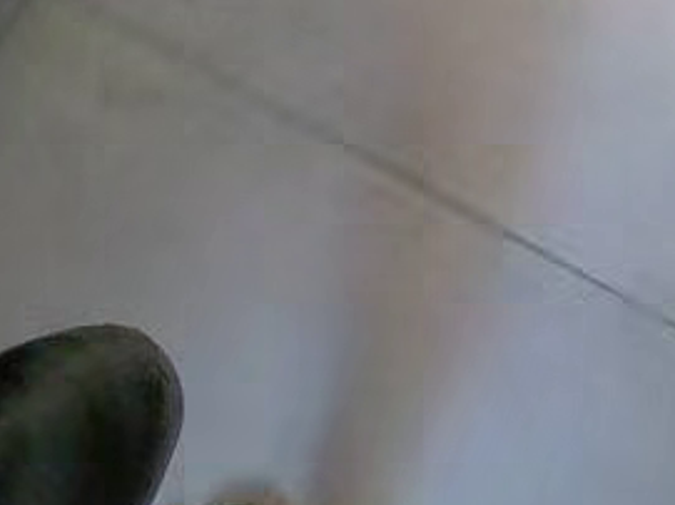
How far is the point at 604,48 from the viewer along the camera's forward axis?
0.639 m

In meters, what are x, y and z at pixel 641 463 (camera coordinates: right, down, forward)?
(0.195, 0.137, 0.624)

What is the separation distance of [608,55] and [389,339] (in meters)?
0.234

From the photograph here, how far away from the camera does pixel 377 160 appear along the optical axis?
0.645 meters

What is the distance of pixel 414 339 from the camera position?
0.638 meters

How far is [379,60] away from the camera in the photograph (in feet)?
2.125

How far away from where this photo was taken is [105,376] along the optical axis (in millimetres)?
92

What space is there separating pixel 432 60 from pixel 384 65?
31 mm

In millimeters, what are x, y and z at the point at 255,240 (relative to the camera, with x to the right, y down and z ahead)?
(-52, -7, 649)

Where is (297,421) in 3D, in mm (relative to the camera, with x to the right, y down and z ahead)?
(-25, 109, 641)

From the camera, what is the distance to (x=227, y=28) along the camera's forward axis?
656 mm

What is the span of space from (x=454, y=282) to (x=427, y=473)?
0.406 feet

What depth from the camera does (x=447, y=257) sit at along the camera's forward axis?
25.19 inches

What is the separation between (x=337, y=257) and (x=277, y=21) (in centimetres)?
15.9

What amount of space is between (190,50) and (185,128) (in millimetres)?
51

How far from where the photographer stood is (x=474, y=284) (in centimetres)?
63.8

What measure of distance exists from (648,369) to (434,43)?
253 millimetres

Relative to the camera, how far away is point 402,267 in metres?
0.641
